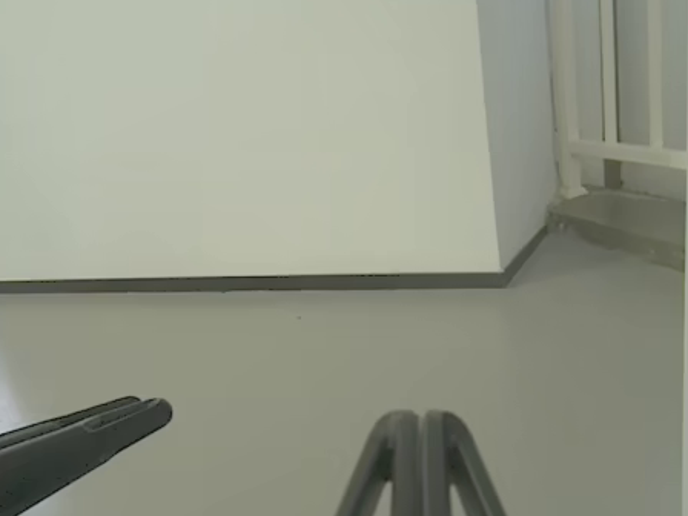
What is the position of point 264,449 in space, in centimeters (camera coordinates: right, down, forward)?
(-12.4, 30.1, 116.9)

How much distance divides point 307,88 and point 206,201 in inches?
17.08

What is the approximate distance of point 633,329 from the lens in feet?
4.74

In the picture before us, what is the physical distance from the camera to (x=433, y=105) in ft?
5.58

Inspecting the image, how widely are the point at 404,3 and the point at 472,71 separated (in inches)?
8.08

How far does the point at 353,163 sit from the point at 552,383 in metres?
0.78

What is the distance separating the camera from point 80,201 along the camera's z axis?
2.20 meters

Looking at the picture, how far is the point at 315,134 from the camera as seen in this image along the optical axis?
183.9cm

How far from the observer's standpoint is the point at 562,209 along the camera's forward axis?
2.07 meters

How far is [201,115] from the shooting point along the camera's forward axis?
77.57 inches

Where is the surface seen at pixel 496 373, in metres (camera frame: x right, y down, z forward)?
(0.276, 0.211, 1.332)

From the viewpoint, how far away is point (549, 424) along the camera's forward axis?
3.694 feet

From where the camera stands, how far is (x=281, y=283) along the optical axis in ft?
6.64

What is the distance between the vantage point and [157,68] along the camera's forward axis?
1977 millimetres

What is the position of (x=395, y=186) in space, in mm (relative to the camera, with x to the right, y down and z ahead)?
(121, -166, 1778)
